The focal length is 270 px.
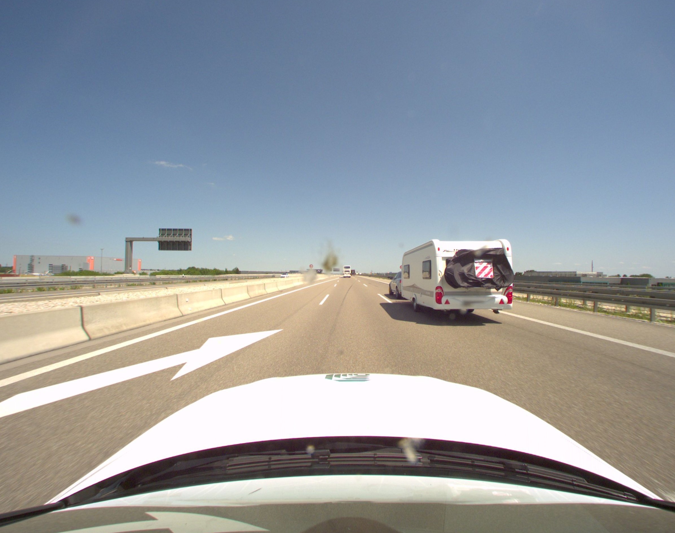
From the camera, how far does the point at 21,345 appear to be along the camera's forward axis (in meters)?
5.20

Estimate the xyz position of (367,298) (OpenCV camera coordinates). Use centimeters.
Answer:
(183, 187, 1619)

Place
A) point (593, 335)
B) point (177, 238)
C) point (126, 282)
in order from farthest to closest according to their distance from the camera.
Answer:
point (177, 238) → point (126, 282) → point (593, 335)

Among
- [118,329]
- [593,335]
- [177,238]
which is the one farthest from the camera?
[177,238]

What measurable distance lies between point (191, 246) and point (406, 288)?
47769 mm

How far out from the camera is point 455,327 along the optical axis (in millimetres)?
7444

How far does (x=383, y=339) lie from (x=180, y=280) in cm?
4178

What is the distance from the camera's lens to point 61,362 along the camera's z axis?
4771 millimetres

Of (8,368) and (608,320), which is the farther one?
(608,320)

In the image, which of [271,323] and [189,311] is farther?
[189,311]

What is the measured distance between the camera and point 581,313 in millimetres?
9766

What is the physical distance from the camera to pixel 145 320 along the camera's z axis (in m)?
8.25

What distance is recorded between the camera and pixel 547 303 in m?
13.7

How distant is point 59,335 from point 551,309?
604 inches

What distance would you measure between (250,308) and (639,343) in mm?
12056

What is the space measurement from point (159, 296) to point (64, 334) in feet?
13.8

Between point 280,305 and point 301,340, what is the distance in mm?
6898

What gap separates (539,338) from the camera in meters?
6.06

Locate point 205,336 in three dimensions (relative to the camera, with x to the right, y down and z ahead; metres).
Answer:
(-3.22, 1.68, 6.73)

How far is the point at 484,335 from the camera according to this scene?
20.9 ft

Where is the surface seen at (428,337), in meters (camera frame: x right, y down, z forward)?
(2.12, 1.63, 6.29)

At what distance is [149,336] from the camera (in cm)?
671

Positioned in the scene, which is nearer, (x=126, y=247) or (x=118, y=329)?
(x=118, y=329)
